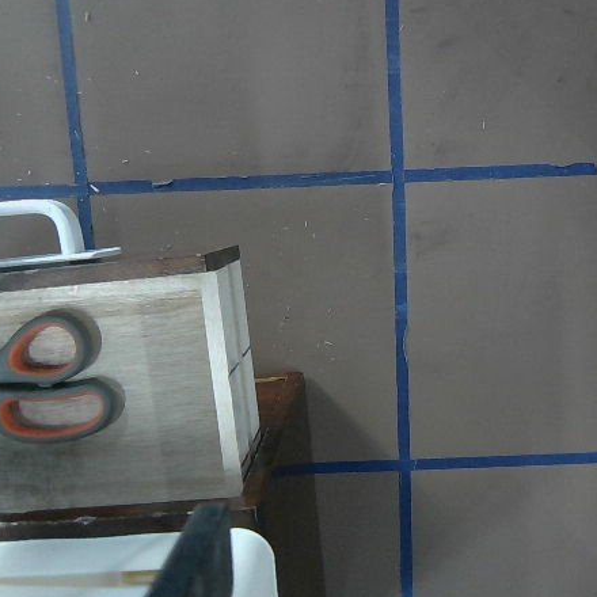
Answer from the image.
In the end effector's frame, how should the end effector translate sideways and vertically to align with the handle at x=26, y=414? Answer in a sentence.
Move 212 mm to the left and 35 mm down.

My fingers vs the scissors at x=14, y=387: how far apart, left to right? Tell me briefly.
Probably 218 mm to the left.

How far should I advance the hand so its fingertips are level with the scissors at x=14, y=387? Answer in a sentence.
I'd say 195 mm.

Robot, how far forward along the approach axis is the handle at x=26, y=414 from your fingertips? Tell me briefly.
195 mm forward.

